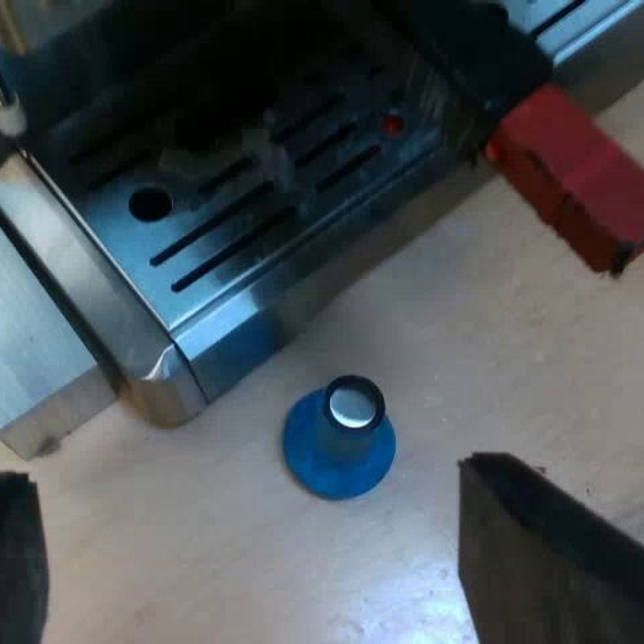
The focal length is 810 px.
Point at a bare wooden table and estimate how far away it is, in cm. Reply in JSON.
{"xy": [489, 349], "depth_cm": 39.0}
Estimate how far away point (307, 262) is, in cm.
35.1
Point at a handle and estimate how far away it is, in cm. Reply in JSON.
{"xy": [576, 188], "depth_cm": 19.8}
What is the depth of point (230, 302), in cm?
34.1
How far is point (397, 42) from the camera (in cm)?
22.2
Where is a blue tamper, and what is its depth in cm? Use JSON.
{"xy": [338, 439], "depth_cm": 31.5}
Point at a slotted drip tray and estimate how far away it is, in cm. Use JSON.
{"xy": [247, 235], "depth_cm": 35.1}
